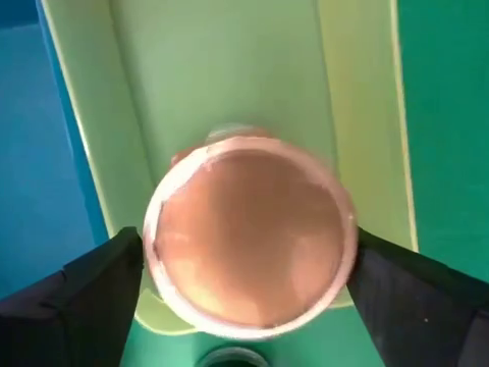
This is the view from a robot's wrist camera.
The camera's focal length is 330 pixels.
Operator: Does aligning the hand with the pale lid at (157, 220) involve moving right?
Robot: no
